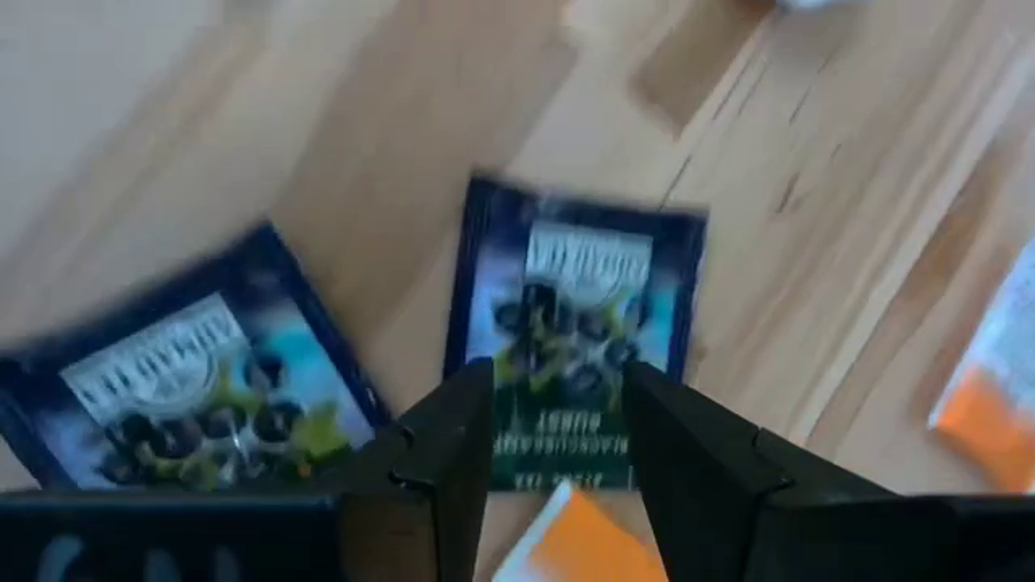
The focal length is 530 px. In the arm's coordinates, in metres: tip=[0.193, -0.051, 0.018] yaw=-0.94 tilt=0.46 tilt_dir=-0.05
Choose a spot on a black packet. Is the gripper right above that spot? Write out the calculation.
Black packet: pixel (578, 325)
Spot straight below the gripper: (541, 374)
Error right in the image ≈ 0.009 m
Error up in the image ≈ 0.012 m
Image right, in the arm's axes = (cos(yaw), sin(yaw)) = (cos(-0.94), sin(-0.94)) = (0.590, -0.808)
Image up, in the arm's axes = (-sin(yaw), cos(yaw)) = (0.808, 0.590)
Move = error right × image right + error up × image up = 0.009 × (0.590, -0.808) + 0.012 × (0.808, 0.590) = (0.015, 0.000) m
Goal = tip + move = (0.193, -0.051) + (0.015, 0.000) = (0.208, -0.051) m
Length of the move = √(0.015² + 0.000²) = 0.015 m
Lined up (within 0.02 m)? 0.015 < 0.02, so yes
